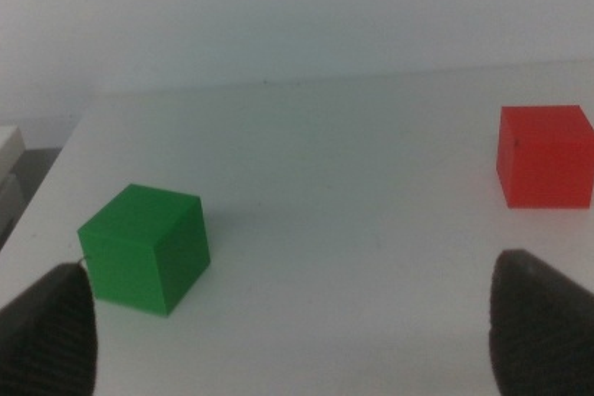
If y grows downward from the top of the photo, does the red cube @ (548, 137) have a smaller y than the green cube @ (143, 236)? Yes.
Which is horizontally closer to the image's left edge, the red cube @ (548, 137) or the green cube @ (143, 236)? The green cube.
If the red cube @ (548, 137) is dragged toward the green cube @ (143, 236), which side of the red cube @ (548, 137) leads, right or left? Left.
